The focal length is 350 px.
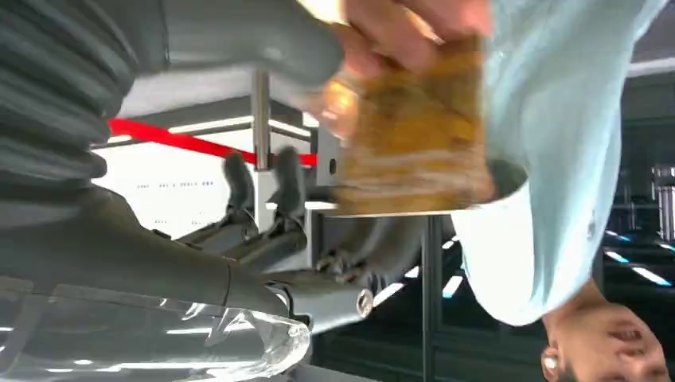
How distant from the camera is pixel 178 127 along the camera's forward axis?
3169 millimetres
